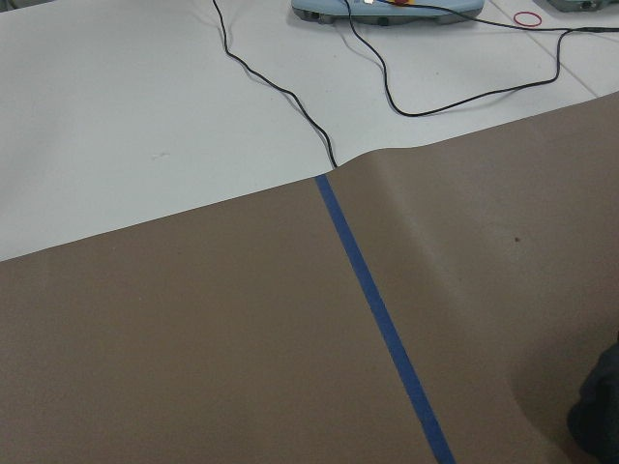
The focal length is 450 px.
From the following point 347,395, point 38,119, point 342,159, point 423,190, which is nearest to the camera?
point 347,395

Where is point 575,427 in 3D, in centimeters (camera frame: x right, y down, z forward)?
(15.7, 11.4, 26.4)

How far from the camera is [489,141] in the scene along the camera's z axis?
0.40 metres

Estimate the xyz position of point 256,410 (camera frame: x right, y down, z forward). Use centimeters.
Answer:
(-3.3, 11.1, 28.3)

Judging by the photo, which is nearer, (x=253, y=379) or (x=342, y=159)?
(x=253, y=379)

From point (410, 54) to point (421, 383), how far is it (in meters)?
0.53

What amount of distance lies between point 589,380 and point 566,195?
153 millimetres

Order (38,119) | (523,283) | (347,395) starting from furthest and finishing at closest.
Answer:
1. (38,119)
2. (523,283)
3. (347,395)

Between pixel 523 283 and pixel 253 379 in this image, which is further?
pixel 523 283

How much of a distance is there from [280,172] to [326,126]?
98mm

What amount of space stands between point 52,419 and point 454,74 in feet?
2.00

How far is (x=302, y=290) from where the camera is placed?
330 mm

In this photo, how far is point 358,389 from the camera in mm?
286

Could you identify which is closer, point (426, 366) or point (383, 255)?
point (426, 366)

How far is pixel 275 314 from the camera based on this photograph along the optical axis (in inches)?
12.61

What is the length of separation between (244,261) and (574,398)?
0.24 metres

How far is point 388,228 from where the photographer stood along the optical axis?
35.6cm

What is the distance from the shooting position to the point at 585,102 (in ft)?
1.39

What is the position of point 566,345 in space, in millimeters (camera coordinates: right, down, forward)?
(167, 73, 293)

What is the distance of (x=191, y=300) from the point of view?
332mm

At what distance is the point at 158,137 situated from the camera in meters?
0.59

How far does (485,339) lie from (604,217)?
0.15 meters

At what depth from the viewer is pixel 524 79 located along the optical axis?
2.026ft
